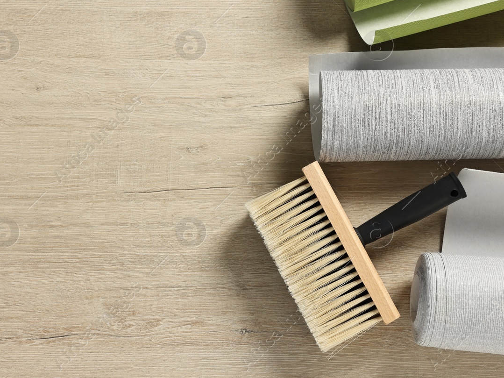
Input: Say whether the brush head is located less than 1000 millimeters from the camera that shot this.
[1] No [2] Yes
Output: 2
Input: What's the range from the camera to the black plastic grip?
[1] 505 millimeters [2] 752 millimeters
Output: 1
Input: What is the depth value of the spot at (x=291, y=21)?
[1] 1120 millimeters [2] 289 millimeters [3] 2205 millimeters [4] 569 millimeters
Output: 4
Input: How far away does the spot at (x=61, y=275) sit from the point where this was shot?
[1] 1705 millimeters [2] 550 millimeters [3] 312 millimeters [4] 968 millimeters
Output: 2
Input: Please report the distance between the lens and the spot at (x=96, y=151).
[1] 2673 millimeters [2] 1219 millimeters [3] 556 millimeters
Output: 3
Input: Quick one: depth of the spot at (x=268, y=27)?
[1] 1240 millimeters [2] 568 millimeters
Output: 2
